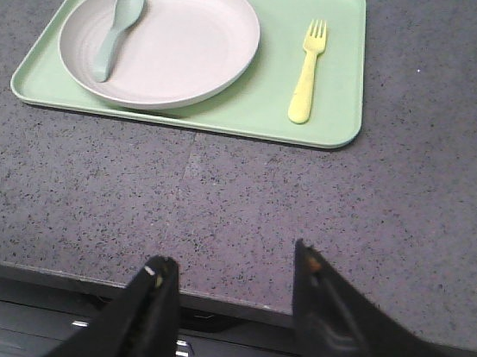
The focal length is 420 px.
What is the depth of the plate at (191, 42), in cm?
46.4
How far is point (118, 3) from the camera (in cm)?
53.2
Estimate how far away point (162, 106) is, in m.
0.43
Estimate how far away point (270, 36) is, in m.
0.52
